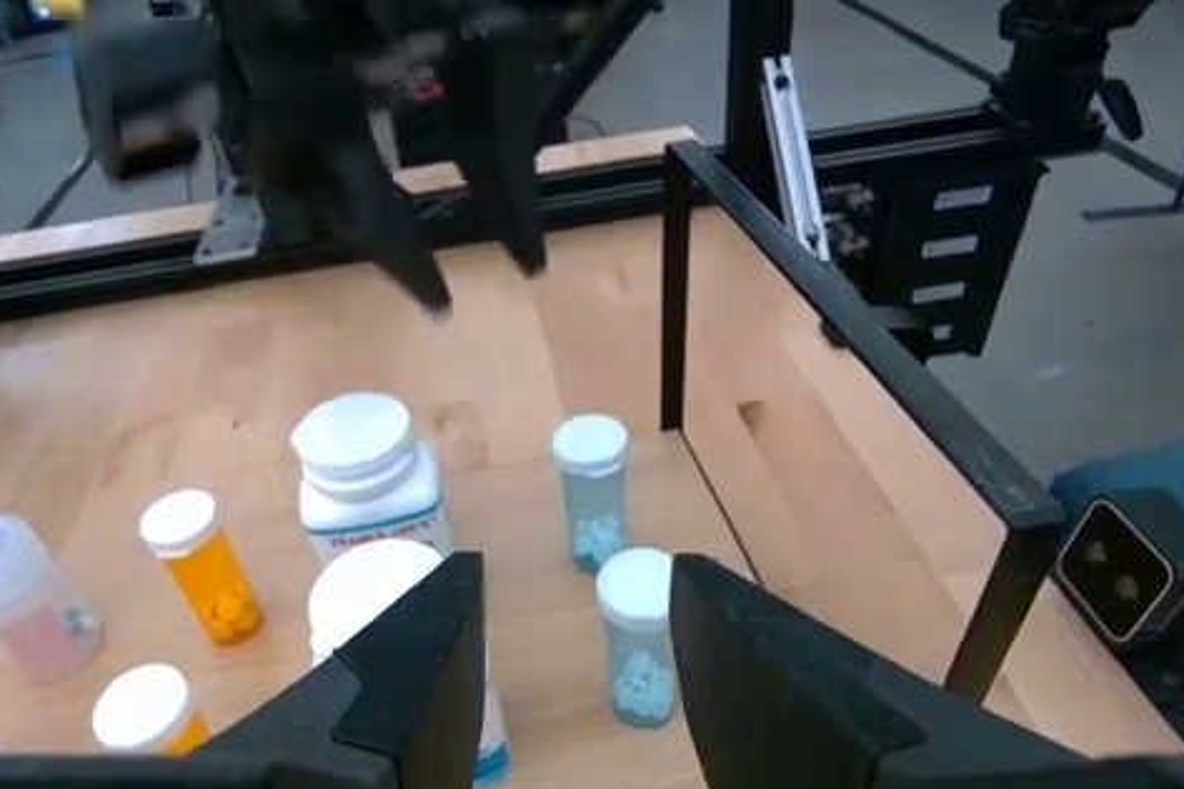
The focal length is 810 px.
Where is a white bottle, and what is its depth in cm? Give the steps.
Position in the image: (374, 479)
Endpoints: (302, 487), (438, 469)
Size in pixels = sqrt((438 - 302)**2 + (487 - 469)**2) = 137 px
True size ~ 4.7 cm
Distance from the camera = focal length * true size / size in pixels = 810 * 4.7 / 137 = 27.8 cm
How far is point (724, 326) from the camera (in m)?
0.314
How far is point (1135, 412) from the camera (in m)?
1.742
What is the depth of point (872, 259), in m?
0.690
